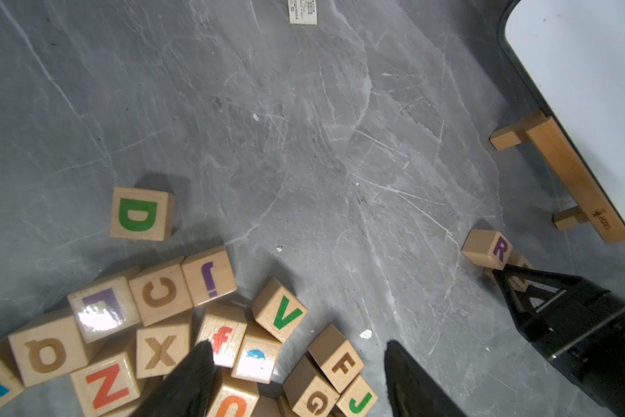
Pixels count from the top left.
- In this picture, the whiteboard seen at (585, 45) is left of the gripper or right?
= right
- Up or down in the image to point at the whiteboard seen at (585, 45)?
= up
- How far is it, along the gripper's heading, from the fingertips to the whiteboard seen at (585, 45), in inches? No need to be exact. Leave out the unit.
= 7
